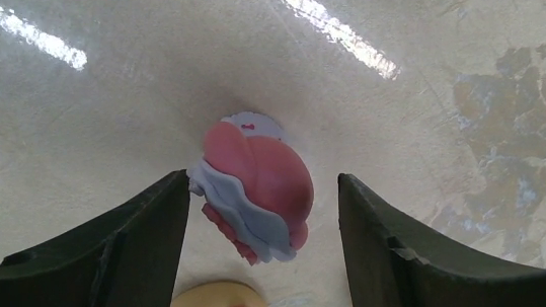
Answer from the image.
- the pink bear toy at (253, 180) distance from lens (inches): 5
